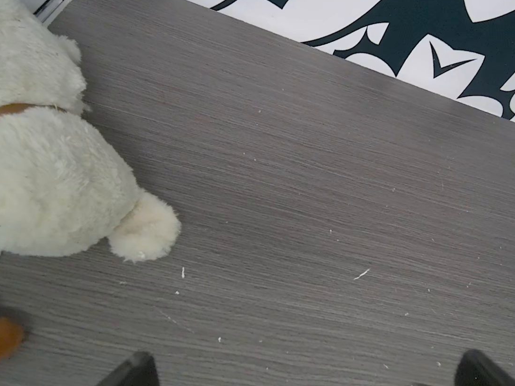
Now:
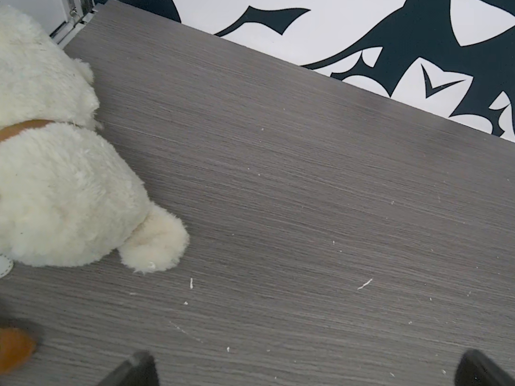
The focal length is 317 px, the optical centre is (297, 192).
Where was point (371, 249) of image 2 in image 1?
[369, 238]
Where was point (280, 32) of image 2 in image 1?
[280, 6]
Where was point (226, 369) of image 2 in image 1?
[217, 360]
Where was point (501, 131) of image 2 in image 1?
[511, 114]
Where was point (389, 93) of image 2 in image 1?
[394, 72]
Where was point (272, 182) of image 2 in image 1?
[268, 167]
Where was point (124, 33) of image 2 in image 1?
[115, 6]
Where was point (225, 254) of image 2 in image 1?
[218, 243]
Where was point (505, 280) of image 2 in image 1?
[507, 271]
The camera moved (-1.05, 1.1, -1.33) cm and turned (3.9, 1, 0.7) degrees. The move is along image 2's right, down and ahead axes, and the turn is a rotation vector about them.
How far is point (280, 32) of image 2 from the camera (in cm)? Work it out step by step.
Same point in image 1: (280, 6)
Lens distortion: small, but non-square pixels can throw off triangulation
Depth by eye ≈ 53.9 cm
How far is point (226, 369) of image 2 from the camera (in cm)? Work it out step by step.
Same point in image 1: (217, 360)
Lens distortion: small, but non-square pixels can throw off triangulation
Depth by eye ≈ 27.9 cm
